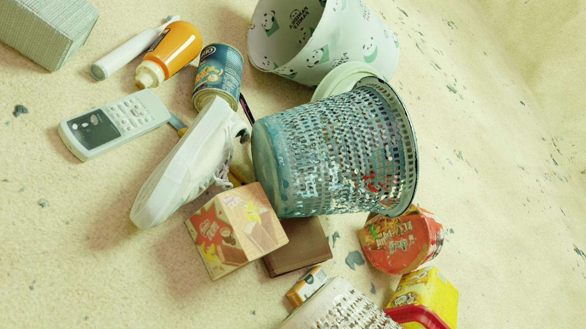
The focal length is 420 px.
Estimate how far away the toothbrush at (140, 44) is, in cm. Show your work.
Edge pixels: (91, 75), (180, 16)
True span parallel to the image plane ≈ 17.0 cm
Apparent span = sqrt((180 - 91)^2 + (75 - 16)^2) = 107 px
Depth = focal length * true span / apparent span = 420 * 17.0 / 107 = 66.7 cm
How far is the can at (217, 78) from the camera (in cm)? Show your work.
Edge pixels: (207, 45), (199, 111)
True span parallel to the image plane ≈ 11.1 cm
Apparent span = sqrt((207 - 199)^2 + (111 - 45)^2) = 66 px
Depth = focal length * true span / apparent span = 420 * 11.1 / 66 = 70.6 cm
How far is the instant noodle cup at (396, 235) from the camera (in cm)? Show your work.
Edge pixels: (358, 238), (444, 238)
True span parallel to the image plane ≈ 16.0 cm
Apparent span = 444 - 358 = 86 px
Depth = focal length * true span / apparent span = 420 * 16.0 / 86 = 78.1 cm
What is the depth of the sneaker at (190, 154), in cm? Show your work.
Edge pixels: (235, 111), (142, 229)
True span parallel to the image plane ≈ 20.9 cm
Apparent span = sqrt((235 - 142)^2 + (229 - 111)^2) = 150 px
Depth = focal length * true span / apparent span = 420 * 20.9 / 150 = 58.5 cm
